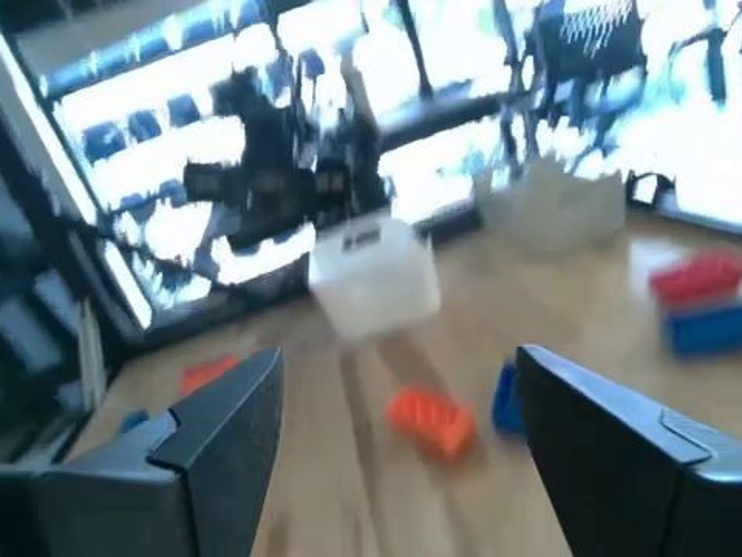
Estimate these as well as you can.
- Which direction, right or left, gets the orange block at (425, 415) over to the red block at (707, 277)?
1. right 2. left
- 1.
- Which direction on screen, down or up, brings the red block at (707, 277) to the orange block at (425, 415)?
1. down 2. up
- 1.
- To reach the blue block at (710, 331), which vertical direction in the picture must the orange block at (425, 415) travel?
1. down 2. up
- 2.
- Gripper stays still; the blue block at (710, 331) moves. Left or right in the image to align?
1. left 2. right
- 1.
